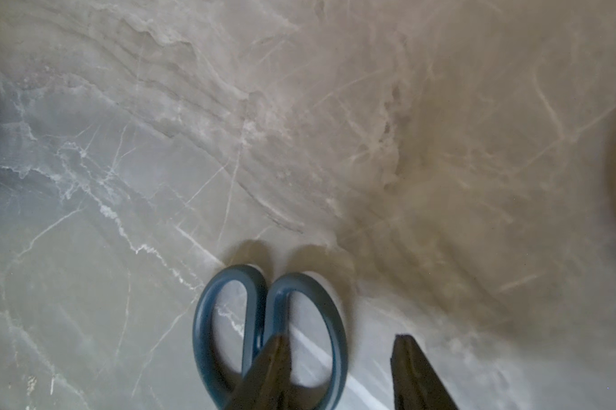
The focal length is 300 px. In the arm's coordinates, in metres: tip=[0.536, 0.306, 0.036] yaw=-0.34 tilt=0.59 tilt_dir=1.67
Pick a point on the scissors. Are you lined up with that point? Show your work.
Scissors: pixel (267, 307)
Spot straight below the gripper: (356, 318)
Gap right in the picture ≈ -0.036 m
Gap up in the picture ≈ 0.002 m
Picture right, in the arm's axes = (cos(yaw), sin(yaw)) = (cos(-0.34), sin(-0.34)) = (0.943, -0.333)
Picture up, in the arm's axes = (-sin(yaw), cos(yaw)) = (0.333, 0.943)
Move = gap right * picture right + gap up * picture up = -0.036 * (0.943, -0.333) + 0.002 * (0.333, 0.943) = (-0.033, 0.014) m
Goal = tip + move = (0.536, 0.306) + (-0.033, 0.014) = (0.503, 0.320) m
Length of the move = sqrt((-0.033)^2 + 0.014^2) = 0.036 m
Lined up (within 0.02 m)? 0.036 >= 0.02, so no
